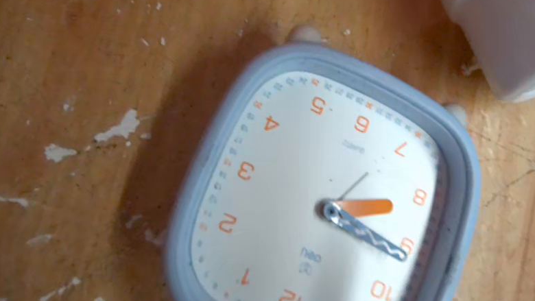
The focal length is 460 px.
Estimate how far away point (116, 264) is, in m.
0.160
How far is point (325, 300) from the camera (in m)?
0.153
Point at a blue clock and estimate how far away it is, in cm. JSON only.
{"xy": [323, 222], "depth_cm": 15.7}
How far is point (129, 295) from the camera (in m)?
0.160
